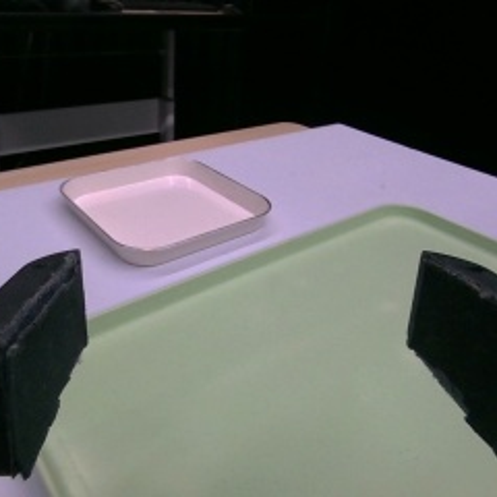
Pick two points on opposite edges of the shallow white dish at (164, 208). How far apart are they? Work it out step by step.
Real span ≈ 15.7 cm
Edges: (89, 226), (257, 192)
Span in pixels = √((257 − 89)² + (226 − 192)²) = 171 px
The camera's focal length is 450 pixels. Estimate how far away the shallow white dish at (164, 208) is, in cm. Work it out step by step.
Depth = focal length × real span ÷ span in pixels = 450 × 15.7 ÷ 171 = 41.3 cm
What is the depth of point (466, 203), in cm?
47.3
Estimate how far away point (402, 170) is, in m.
0.55
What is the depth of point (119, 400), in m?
0.23
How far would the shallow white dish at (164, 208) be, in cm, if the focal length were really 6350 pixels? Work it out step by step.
Depth = focal length × real span ÷ span in pixels = 6350 × 15.7 ÷ 171 = 583.0 cm
